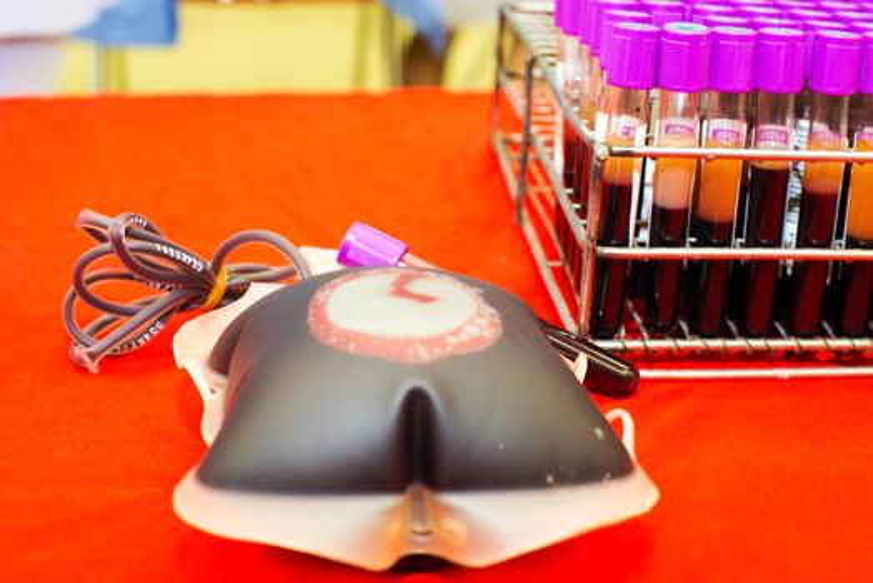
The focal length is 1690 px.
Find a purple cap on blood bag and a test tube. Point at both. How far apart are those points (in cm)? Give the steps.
Purple cap on blood bag: pixel (370, 247), depth ~ 57.6 cm
Test tube: pixel (618, 169), depth ~ 58.0 cm
Gap in the image plane ~ 8.9 cm
Depth gap = 58.0 - 57.6 = 0.4 cm
Distance = sqrt(gap in the image plane**2 + depth gap**2) = sqrt(8.9**2 + 0.4**2) = 8.9 cm
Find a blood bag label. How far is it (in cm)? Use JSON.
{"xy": [402, 315], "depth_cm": 48.3}
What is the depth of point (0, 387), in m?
0.575
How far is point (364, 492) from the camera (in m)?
0.459
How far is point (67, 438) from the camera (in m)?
0.542
